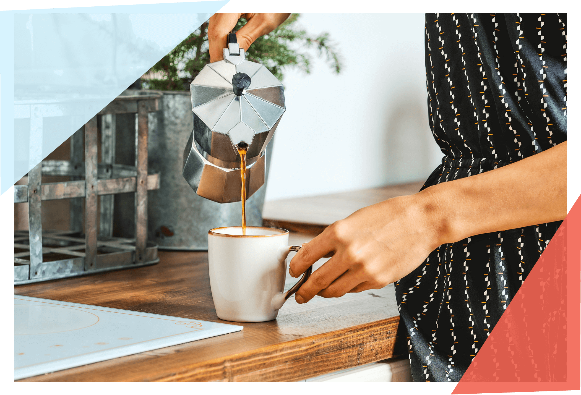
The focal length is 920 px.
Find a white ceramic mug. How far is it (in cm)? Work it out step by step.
Position in the image: (250, 272)
Edges: (247, 226), (252, 322)
Size in pixels = √((252 − 247)² + (322 − 226)²) = 96 px
Physical size ≈ 9.7 cm
Distance = focal length × physical size / size in pixels = 920 × 9.7 / 96 = 93.0 cm
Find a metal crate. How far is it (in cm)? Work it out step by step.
Position in the image: (90, 187)
Edges: (45, 280), (150, 92)
Size in pixels = √((150 − 45)² + (280 − 92)²) = 215 px
Physical size ≈ 29.2 cm
Distance = focal length × physical size / size in pixels = 920 × 29.2 / 215 = 124.9 cm
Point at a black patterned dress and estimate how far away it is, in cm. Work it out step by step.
Position in the image: (477, 139)
Edges: (445, 380), (512, 14)
Size in pixels = √((512 − 445)² + (380 − 14)²) = 372 px
Physical size ≈ 39.4 cm
Distance = focal length × physical size / size in pixels = 920 × 39.4 / 372 = 97.4 cm
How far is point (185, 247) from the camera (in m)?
1.38
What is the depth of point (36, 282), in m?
1.12
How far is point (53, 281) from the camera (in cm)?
113.5
